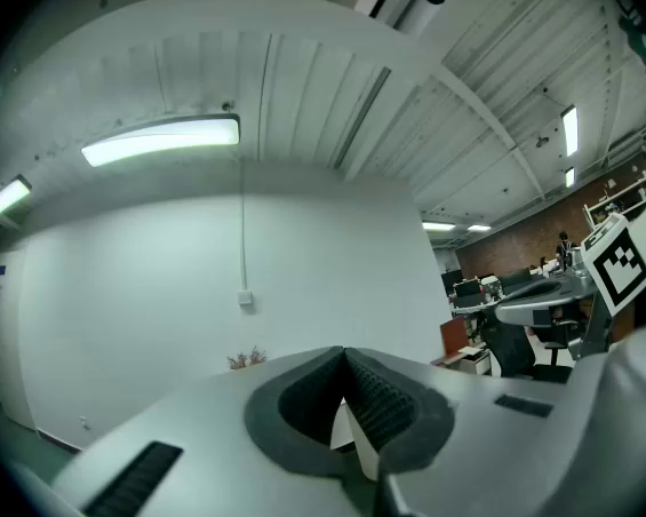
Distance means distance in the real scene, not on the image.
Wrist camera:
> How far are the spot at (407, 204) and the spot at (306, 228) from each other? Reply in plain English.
The segment joining the spot at (407, 204) and the spot at (306, 228) has a length of 1.31 m.
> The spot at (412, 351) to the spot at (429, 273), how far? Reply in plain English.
Measured point to point, the spot at (412, 351) and the spot at (429, 273) are 0.83 m apart.
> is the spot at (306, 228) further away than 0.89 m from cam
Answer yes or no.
Yes
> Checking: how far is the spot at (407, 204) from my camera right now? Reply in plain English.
The spot at (407, 204) is at a depth of 1.90 m.
